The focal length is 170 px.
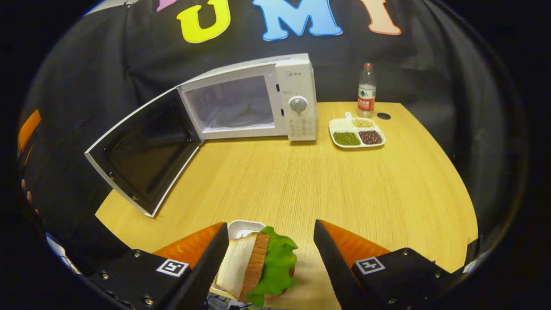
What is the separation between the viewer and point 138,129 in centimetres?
29.5

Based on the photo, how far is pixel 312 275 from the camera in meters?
0.20

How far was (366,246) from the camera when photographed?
0.09 m

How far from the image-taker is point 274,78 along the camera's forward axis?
0.39 m

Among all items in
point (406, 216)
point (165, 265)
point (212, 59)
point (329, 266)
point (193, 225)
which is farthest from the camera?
point (212, 59)

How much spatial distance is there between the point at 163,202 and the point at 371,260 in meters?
0.46

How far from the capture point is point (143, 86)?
0.74 meters

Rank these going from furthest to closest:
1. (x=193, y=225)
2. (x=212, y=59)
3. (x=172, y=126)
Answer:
(x=212, y=59)
(x=172, y=126)
(x=193, y=225)

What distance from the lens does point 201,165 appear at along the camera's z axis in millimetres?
474

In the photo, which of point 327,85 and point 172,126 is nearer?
point 172,126

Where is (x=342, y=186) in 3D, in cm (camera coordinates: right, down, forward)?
(14.5, 7.7, 34.1)

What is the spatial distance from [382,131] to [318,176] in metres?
0.30

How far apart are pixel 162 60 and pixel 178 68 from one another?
0.13 m

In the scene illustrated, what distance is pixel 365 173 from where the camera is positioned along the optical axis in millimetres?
355

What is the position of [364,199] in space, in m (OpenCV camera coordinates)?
(0.182, 0.101, 0.304)

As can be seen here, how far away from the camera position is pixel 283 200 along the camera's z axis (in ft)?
1.12

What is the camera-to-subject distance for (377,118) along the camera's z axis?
21.11 inches

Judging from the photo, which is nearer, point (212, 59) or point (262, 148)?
point (262, 148)

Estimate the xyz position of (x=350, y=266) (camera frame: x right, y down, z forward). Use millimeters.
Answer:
(44, 73, 73)

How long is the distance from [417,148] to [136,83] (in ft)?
4.61

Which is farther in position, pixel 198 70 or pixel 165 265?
pixel 198 70

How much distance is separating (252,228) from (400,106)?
808 millimetres

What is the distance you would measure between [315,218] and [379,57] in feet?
2.46
